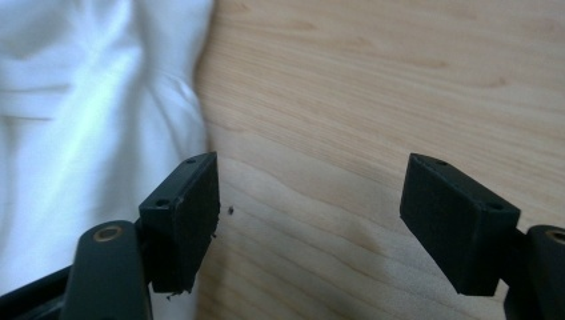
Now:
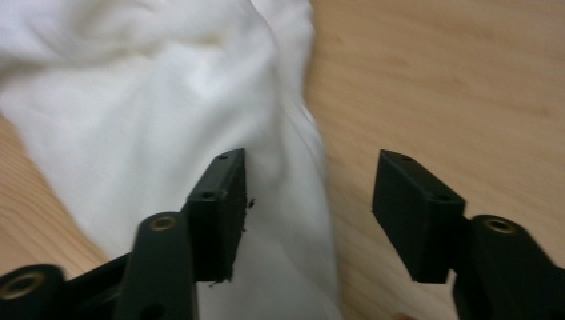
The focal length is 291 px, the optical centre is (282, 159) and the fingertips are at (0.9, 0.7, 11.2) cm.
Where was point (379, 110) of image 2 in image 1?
[281, 74]
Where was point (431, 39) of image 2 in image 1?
[338, 1]
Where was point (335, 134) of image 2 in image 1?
[233, 102]
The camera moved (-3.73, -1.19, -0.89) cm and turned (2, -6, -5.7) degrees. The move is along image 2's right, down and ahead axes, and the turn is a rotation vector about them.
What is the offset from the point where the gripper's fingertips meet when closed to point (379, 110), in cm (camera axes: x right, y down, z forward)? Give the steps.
In image 1: (281, 74)
Lens distortion: small
Corrected for the turn = (281, 74) rotated by (-2, 6, 5.7) degrees = (319, 86)
Disparity in x = 319 - 379 = -60 px
Pixels from centre = 319 - 282 = 37 px
Depth = (focal length · move right - pixels from centre · move ahead) / disparity = (291 · (-3.73) - 37 · (-0.89)) / (-60) = (-1085.43 - (-32.93)) / (-60) = -1052.5 / (-60) = 17.5 cm
Right of the camera = (x - centre x) · depth / focal length = (379 - 282) · 17.5 / 291 = 5.8 cm
Down from the camera = (y - centre y) · depth / focal length = (110 - 159) · 17.5 / 291 = -2.9 cm
Offset = (right, down, depth) - fingertips = (5.8, -2.9, 17.5) - (0.9, 0.7, 11.2) = (4.9, -3.6, 6.3) cm
Between the fingers? no
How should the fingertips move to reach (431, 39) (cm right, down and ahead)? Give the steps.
In image 1: (338, 1)
Lens distortion: small
Corrected for the turn = (338, 1) rotated by (-2, 6, 5.7) degrees = (384, 17)
Disparity in x = 384 - 431 = -47 px
Pixels from centre = 384 - 282 = 102 px
Depth = (focal length · move right - pixels from centre · move ahead) / disparity = (291 · (-3.73) - 102 · (-0.89)) / (-47) = (-1085.43 - (-90.78)) / (-47) = -994.65 / (-47) = 21.2 cm
Right of the camera = (x - centre x) · depth / focal length = (431 - 282) · 21.2 / 291 = 10.9 cm
Down from the camera = (y - centre y) · depth / focal length = (39 - 159) · 21.2 / 291 = -8.7 cm
Offset = (right, down, depth) - fingertips = (10.9, -8.7, 21.2) - (0.9, 0.7, 11.2) = (10.0, -9.4, 10.0) cm
Between the fingers? no
